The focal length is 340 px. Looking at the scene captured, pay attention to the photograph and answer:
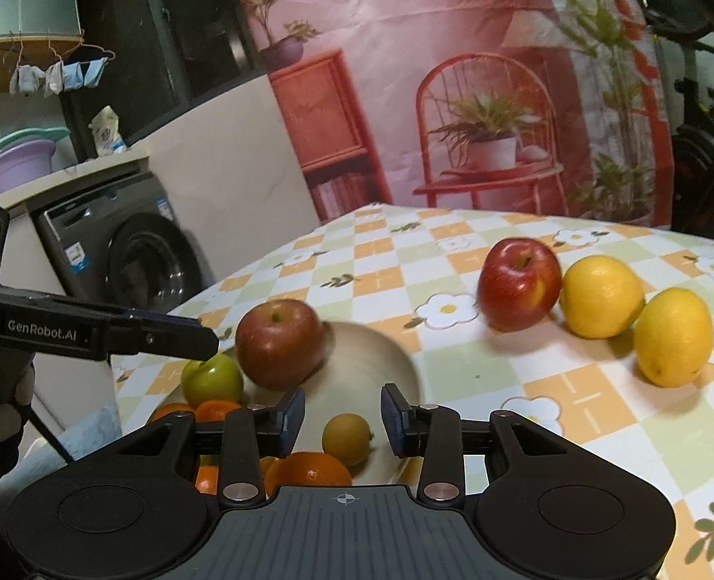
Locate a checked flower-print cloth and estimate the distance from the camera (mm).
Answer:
(562, 403), 159 mm

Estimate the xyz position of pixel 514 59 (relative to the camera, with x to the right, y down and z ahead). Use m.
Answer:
(0.420, -0.618, 0.681)

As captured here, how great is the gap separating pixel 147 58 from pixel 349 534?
170.8 cm

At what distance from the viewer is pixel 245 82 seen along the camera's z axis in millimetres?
1011

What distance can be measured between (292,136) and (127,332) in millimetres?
820

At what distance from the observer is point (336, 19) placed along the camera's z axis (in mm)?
671

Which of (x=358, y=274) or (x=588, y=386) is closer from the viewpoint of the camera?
(x=588, y=386)

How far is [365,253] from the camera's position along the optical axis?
17.78 inches

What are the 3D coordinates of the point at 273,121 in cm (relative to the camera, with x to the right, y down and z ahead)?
(-28.5, -59.3, 106.7)

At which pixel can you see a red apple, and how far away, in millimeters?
(519,284), 199 millimeters

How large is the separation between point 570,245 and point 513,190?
61.2cm

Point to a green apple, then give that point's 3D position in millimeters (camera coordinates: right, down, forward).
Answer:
(213, 378), at (-97, 59, 211)

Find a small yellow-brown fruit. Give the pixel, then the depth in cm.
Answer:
(348,438), 14.7 cm

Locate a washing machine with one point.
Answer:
[128, 257]

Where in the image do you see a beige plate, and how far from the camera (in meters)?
(380, 358), 0.222 meters

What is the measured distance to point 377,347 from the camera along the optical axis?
0.741ft

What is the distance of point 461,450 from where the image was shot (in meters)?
0.07

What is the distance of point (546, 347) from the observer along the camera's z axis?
20.3 cm

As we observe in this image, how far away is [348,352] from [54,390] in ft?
3.07

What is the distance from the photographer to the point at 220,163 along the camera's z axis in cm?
114.7

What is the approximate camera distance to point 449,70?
0.72m

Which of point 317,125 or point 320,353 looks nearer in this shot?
point 320,353

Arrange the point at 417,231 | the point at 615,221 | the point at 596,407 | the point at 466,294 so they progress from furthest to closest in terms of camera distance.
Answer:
the point at 615,221 → the point at 417,231 → the point at 466,294 → the point at 596,407
